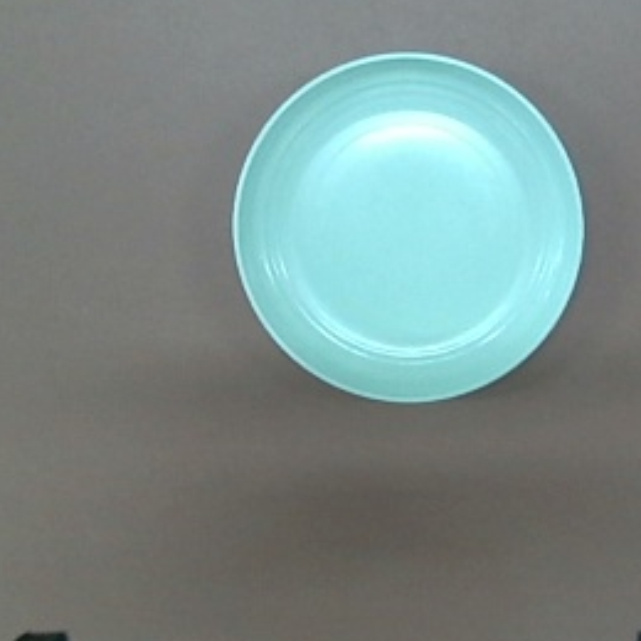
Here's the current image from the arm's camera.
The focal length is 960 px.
[request] Do you know how wide the pale mint-green plate at column 405, row 200 is (millimetres)?
[reply] 196
[request] Looking at this photo, what's the depth of the pale mint-green plate at column 405, row 200 (millimetres)?
[reply] 552
